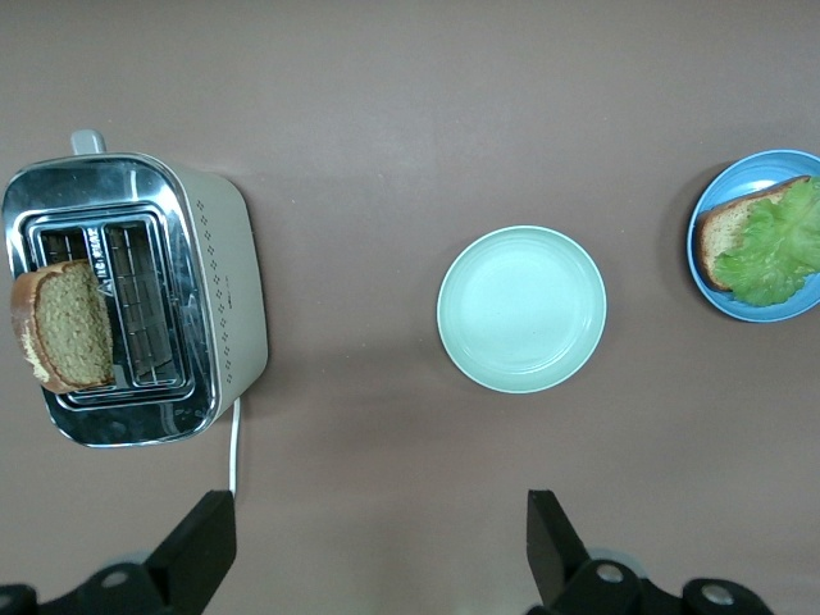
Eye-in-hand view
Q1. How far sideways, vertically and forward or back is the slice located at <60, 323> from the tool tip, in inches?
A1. left: 10.6 inches, then up: 1.3 inches, then forward: 9.0 inches

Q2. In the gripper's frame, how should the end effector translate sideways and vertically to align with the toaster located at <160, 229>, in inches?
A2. left: 7.8 inches, then up: 4.3 inches

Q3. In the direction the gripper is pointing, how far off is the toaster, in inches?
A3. approx. 9.8 inches

